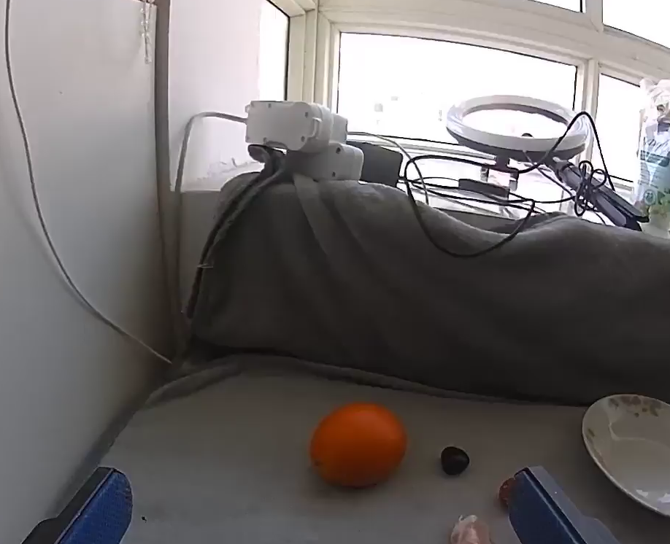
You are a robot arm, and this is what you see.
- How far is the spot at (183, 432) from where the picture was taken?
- Approx. 361 millimeters.
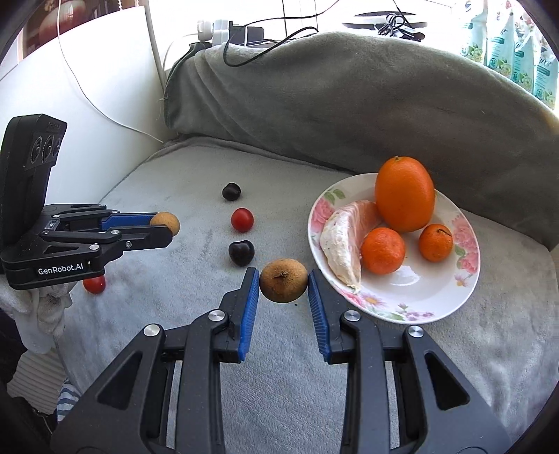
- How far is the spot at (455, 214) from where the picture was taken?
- Approx. 180 millimeters.
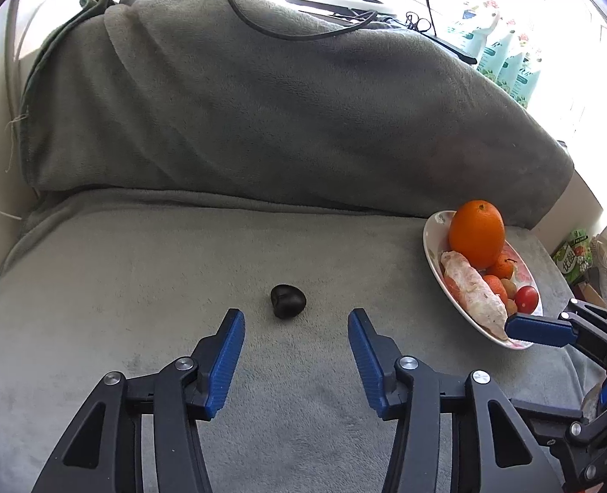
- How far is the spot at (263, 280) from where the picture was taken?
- Approx. 190 millimeters.
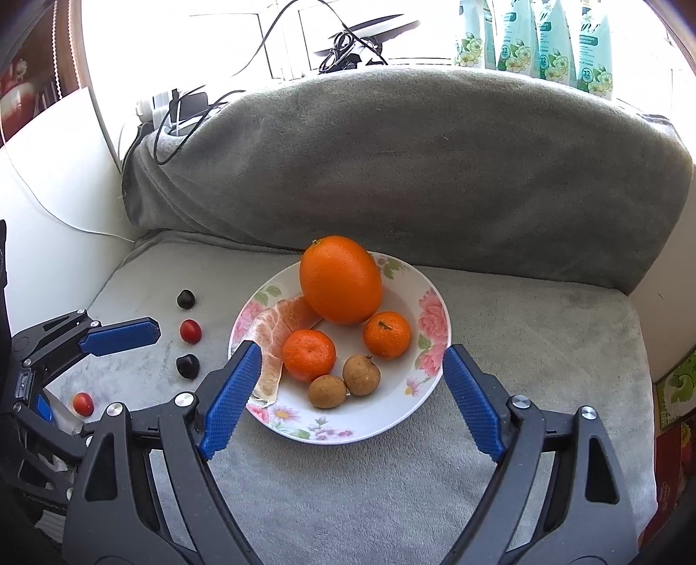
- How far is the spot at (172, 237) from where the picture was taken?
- Approx. 421 millimeters.
